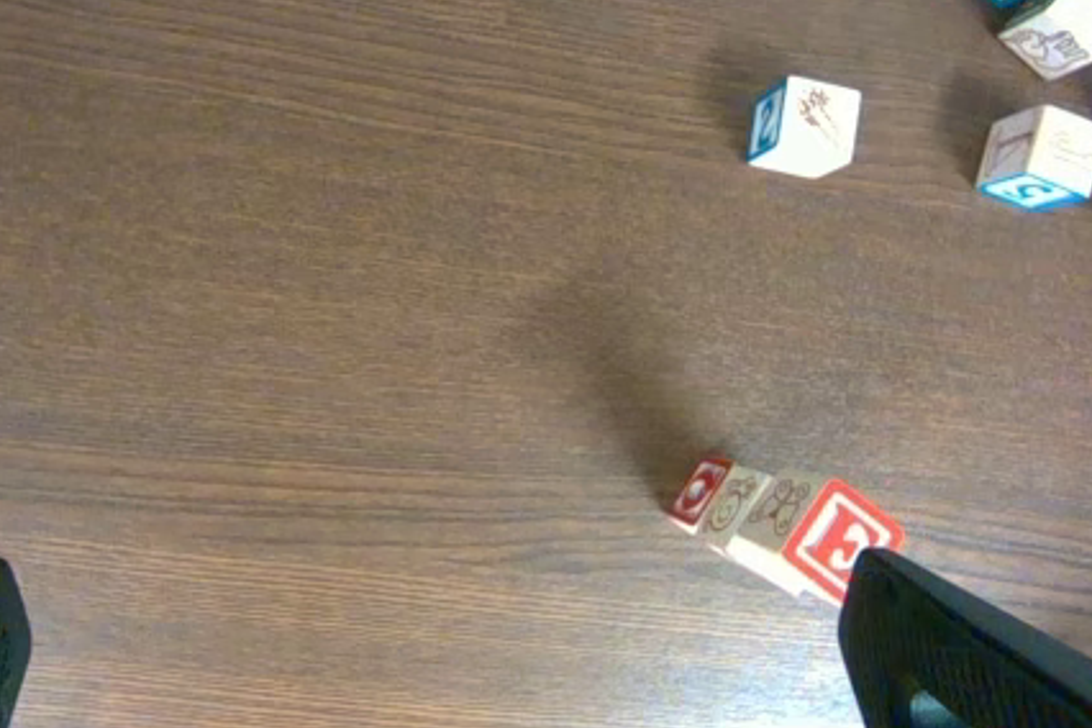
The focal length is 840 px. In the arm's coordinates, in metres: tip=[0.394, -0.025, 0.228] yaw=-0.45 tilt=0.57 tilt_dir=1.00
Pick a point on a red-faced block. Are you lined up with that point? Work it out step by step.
Red-faced block: pixel (690, 506)
Where the gripper would land: (387, 460)
Error right in the picture ≈ 0.117 m
Error up in the picture ≈ -0.015 m
Picture right, in the arm's axes = (cos(yaw), sin(yaw)) = (cos(-0.45), sin(-0.45)) = (0.900, -0.435)
Picture up, in the arm's axes = (-sin(yaw), cos(yaw)) = (0.435, 0.900)
Move = error right × picture right + error up × picture up = 0.117 × (0.900, -0.435) + (-0.015) × (0.435, 0.900) = (0.099, -0.064) m
Goal = tip + move = (0.394, -0.025) + (0.099, -0.064) = (0.493, -0.089) m
Distance to move = √(0.099² + (-0.064)²) = 0.118 m
Lined up (within 0.02 m)? 0.118 ≥ 0.02, so no
